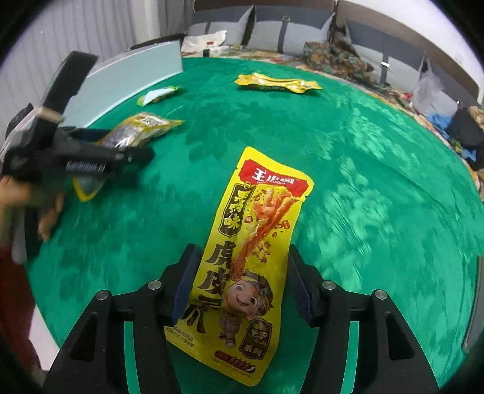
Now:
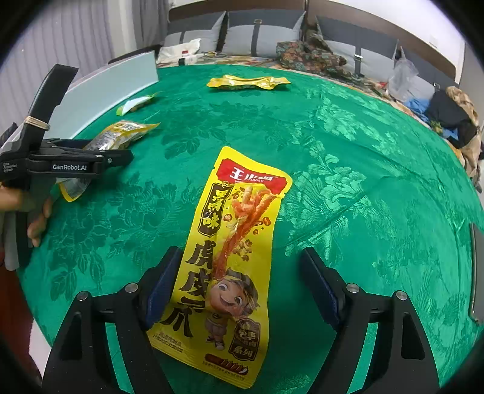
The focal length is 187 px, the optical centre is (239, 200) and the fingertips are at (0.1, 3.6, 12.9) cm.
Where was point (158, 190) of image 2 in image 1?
[179, 190]
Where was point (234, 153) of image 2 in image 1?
[257, 154]
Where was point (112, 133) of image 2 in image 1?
[132, 127]
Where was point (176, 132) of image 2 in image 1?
[201, 132]
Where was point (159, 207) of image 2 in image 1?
[179, 207]
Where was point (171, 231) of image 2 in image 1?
[190, 231]
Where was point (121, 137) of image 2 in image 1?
[142, 132]
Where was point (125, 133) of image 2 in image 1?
[147, 129]
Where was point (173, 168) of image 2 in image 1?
[196, 171]
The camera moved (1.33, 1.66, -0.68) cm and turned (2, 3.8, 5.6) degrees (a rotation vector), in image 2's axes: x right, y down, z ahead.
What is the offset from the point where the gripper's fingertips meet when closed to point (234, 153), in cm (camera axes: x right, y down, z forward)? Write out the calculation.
Match in image 1: (257, 154)
Lens distortion: small
With the camera's turn undone = (257, 154) rotated by (-2, -3.8, -5.6) degrees = (240, 160)
Shift in y = 160 - 153 = 7 px, too small to triangulate
Depth ≈ 18.6 cm
Right of the camera = (x - centre x) × depth / focal length = (234 - 239) × 18.6 / 187 = -0.5 cm
Down from the camera = (y - centre y) × depth / focal length = (153 - 200) × 18.6 / 187 = -4.7 cm
Offset = (right, down, depth) - fingertips = (-0.5, -4.7, 18.6) - (0.1, 3.6, 12.9) = (-0.6, -8.3, 5.7) cm
Would closing now pinch that exact spot? no
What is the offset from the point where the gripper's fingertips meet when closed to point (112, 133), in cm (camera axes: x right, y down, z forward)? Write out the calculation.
Match in image 1: (132, 127)
Lens distortion: too large to triangulate
Depth ≈ 18.8 cm
Right of the camera ≈ -16.2 cm
Down from the camera ≈ -8.5 cm
Offset = (right, down, depth) - fingertips = (-16.2, -8.5, 18.8) - (0.1, 3.6, 12.9) = (-16.3, -12.1, 5.9) cm
Would closing now pinch that exact spot? no
